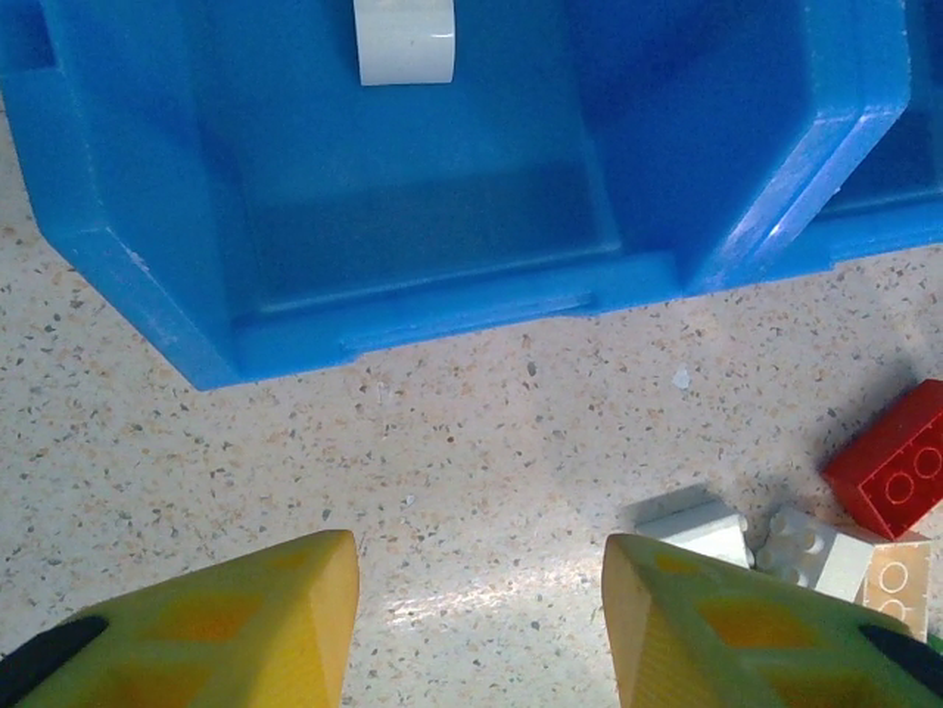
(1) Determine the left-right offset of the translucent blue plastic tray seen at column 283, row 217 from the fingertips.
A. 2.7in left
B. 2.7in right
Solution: A. 2.7in left
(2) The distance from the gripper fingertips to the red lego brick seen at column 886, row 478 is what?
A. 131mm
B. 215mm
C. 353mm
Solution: B. 215mm
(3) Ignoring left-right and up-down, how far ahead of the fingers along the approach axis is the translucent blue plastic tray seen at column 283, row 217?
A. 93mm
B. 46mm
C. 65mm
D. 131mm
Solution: D. 131mm
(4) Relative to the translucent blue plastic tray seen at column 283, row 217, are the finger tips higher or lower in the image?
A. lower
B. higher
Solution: A. lower
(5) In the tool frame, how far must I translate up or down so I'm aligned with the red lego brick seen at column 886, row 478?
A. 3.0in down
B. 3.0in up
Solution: A. 3.0in down
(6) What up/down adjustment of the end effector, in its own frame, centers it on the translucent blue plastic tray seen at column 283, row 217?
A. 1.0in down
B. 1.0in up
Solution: B. 1.0in up
